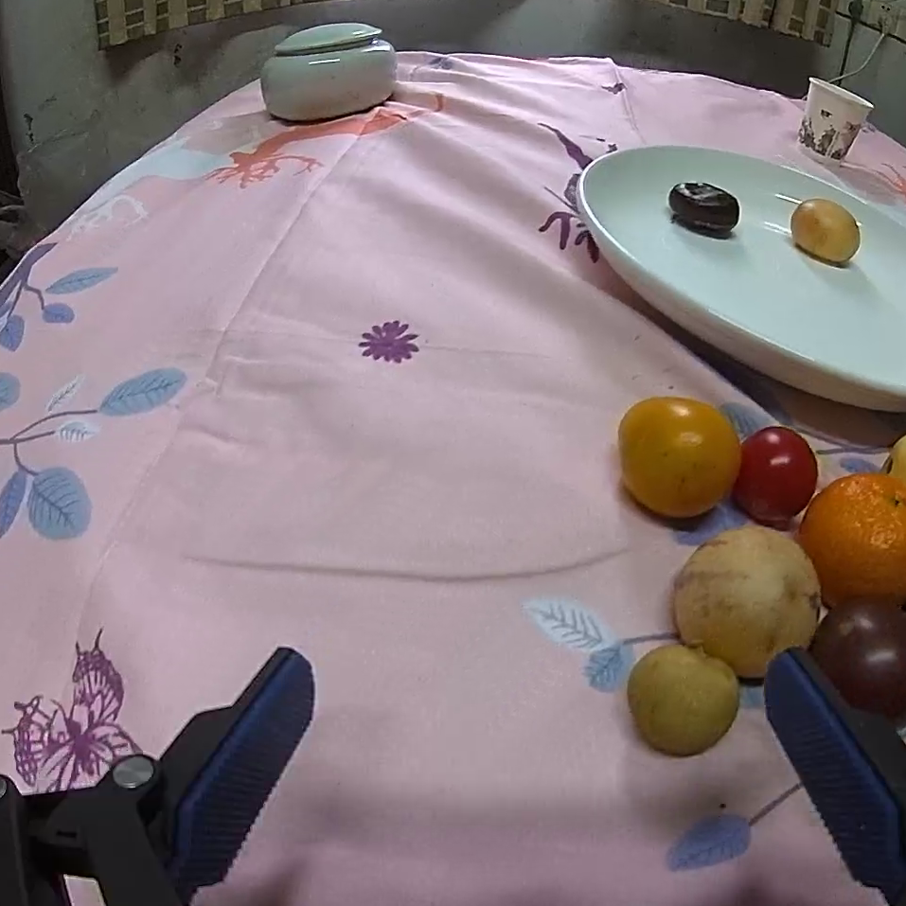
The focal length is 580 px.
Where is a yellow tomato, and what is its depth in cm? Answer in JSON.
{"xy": [681, 449], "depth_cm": 16.9}
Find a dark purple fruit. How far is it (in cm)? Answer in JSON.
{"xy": [870, 649], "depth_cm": 12.6}
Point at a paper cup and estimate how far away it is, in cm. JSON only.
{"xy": [833, 120], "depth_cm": 43.9}
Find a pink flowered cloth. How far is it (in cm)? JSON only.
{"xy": [308, 389], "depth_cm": 21.3}
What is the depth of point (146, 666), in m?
0.13
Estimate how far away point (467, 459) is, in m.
0.20
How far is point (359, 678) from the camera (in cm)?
14.6
